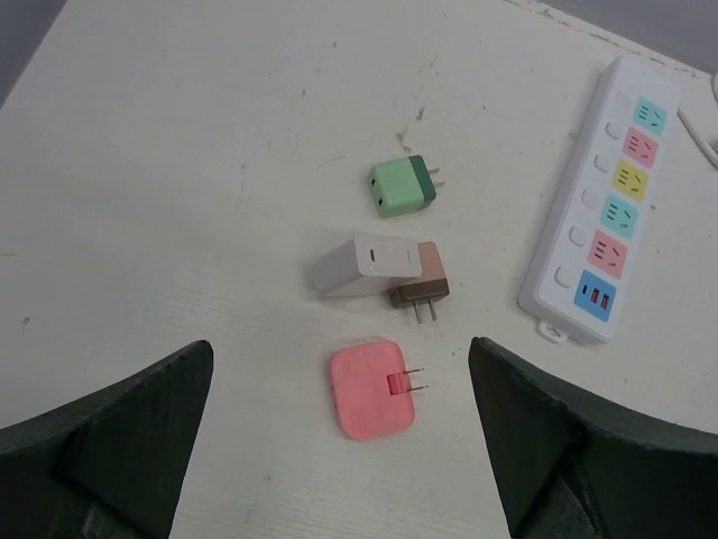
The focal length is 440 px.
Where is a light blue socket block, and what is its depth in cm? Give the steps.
Pixel: (595, 297)
Edges: (577, 285), (611, 305)
Span in pixels = √((611 − 577)² + (305 − 285)²) = 39 px
Real span ≈ 3.3 cm
Depth = focal length × real span / span in pixels = 440 × 3.3 / 39 = 37.2 cm
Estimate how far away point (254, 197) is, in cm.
34.4
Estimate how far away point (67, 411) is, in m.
0.089
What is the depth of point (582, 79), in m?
0.461
